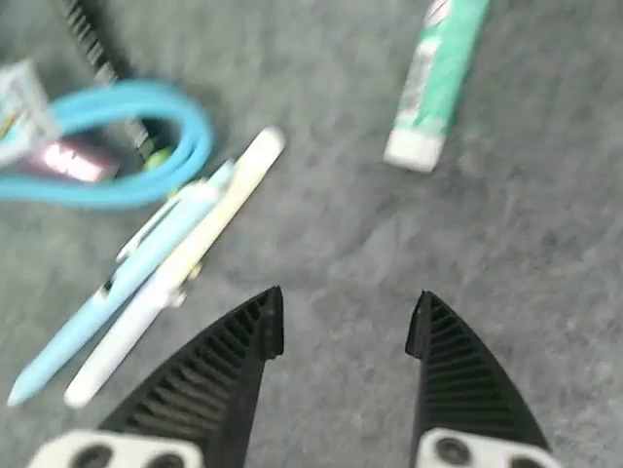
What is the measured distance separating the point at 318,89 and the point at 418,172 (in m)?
0.054

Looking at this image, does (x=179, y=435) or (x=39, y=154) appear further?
(x=39, y=154)

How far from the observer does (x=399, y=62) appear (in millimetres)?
177

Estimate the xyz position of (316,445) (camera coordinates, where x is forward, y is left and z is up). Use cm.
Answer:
(21.1, 0.2, -10.1)

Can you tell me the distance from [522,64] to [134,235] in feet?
0.575

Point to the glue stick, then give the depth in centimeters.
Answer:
(439, 72), 16.8 centimeters

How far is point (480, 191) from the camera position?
0.189 metres

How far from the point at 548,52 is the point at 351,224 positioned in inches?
4.16

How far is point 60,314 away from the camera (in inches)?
7.60

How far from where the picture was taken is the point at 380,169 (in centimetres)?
18.5

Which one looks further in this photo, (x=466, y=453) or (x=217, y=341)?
(x=217, y=341)

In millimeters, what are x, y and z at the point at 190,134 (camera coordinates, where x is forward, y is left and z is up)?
(171, 51, 39)

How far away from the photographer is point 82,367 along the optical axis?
0.198 meters

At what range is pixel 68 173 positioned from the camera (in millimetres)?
169

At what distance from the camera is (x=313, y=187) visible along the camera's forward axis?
0.186 m

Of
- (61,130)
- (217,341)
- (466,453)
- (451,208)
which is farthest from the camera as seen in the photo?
(451,208)

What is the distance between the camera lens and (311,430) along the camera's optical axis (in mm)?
209

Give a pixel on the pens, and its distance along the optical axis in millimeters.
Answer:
[146, 292], 187 millimeters

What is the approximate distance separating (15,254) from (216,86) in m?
0.112
